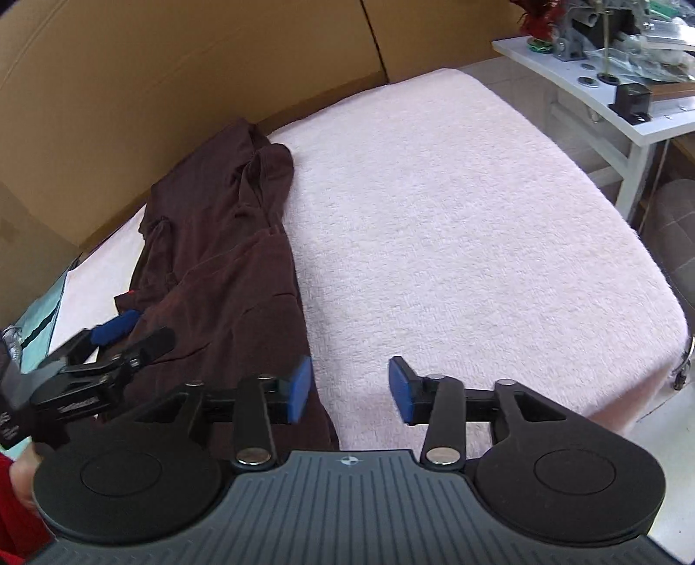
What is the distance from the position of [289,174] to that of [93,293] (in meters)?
0.38

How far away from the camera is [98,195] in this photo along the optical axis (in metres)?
0.39

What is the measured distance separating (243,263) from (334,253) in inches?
2.68

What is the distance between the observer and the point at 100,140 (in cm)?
31.7

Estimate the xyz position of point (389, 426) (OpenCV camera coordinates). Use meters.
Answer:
(0.019, 0.068, 0.155)

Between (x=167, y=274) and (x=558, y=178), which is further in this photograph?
(x=167, y=274)

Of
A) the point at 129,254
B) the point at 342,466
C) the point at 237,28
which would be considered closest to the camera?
the point at 342,466

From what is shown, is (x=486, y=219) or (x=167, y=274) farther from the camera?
(x=167, y=274)

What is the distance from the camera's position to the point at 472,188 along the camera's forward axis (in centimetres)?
21.7

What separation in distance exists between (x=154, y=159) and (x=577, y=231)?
50.2 cm

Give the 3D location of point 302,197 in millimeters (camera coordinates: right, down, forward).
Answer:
(-46, -87, 288)

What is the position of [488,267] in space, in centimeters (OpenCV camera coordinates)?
(8.0, -1.5, 18.0)

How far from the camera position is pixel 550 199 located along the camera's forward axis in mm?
186

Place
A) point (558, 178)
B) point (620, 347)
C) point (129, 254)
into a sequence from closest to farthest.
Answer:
1. point (620, 347)
2. point (558, 178)
3. point (129, 254)

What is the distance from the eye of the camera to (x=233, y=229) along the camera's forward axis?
26.7 cm

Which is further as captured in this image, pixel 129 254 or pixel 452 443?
pixel 129 254

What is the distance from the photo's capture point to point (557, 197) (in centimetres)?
18.4

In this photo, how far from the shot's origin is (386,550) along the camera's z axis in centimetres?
3.6

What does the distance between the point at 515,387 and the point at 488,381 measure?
6.7 centimetres

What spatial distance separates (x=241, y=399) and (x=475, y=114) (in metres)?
0.32

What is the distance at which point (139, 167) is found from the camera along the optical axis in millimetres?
379

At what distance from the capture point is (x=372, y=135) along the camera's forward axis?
306 mm

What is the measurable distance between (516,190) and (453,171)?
5.5cm
